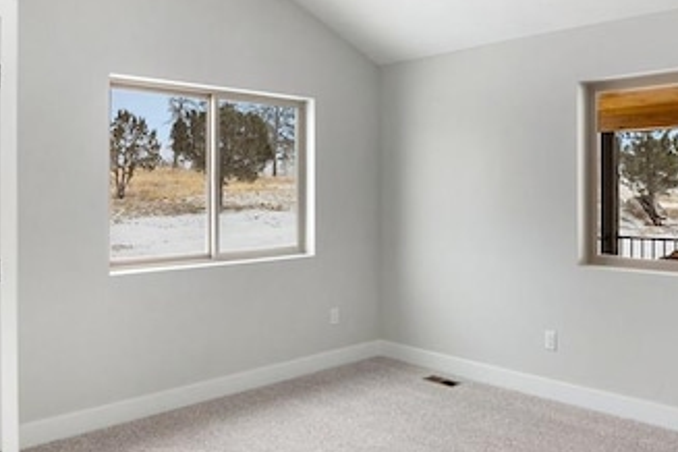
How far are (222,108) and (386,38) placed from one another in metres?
1.32

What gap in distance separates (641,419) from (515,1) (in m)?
2.67

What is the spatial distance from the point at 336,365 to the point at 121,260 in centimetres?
180

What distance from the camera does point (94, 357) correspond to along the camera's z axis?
3993 mm

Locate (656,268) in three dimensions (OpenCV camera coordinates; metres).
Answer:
(1.95, 0.26, 3.76)

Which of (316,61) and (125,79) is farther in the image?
(316,61)

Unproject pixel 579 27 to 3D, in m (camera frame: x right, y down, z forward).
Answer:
(1.53, -1.26, 3.93)

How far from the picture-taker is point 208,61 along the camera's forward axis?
14.4ft

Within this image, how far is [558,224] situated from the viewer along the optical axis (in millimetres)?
4098

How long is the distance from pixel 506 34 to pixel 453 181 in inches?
44.5

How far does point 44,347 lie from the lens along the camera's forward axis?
3.81 meters

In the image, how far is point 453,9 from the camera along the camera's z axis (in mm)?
4252

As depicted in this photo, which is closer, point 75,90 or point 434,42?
point 75,90

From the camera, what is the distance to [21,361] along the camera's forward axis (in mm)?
3734

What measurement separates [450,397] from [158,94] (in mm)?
2729

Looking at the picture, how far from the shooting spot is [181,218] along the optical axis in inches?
178

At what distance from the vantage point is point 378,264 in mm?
5425

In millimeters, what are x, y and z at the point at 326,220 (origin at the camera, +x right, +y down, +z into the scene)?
(-69, -43, 5086)

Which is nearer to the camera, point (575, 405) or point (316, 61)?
point (575, 405)

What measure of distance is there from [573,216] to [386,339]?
2030mm

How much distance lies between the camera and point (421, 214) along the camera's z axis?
5063 millimetres
